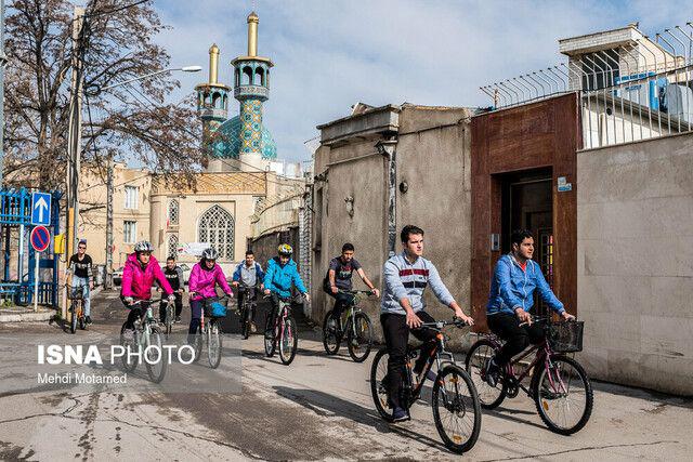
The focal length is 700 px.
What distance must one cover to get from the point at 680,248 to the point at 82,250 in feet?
42.7

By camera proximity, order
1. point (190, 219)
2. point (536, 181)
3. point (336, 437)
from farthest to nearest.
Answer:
point (190, 219)
point (536, 181)
point (336, 437)

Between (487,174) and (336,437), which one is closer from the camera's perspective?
(336,437)

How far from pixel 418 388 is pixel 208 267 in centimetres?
534

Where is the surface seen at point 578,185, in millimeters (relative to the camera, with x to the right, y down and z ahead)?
(3279, -642, 9898)

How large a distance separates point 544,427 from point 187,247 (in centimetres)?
4826

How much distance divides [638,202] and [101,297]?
2488cm

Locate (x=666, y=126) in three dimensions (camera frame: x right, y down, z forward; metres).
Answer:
(4.45, -1.46, 9.74)

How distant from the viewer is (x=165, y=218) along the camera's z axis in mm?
56656

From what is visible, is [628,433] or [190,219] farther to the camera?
[190,219]

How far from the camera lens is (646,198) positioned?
29.3 feet

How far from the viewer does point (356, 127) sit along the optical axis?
14875mm

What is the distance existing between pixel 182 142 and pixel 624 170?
65.1 feet

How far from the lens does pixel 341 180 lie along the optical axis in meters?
15.8

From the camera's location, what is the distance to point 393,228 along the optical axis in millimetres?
13711

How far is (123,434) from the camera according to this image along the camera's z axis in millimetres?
6227

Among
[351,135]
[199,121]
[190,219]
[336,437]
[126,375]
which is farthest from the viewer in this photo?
[190,219]

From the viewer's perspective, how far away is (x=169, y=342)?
13750mm

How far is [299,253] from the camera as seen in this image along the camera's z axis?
77.7 feet

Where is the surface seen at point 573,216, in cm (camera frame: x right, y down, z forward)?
(322, -20, 997)

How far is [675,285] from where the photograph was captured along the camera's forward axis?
8562mm

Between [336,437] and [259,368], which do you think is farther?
[259,368]

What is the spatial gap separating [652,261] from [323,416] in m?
4.67
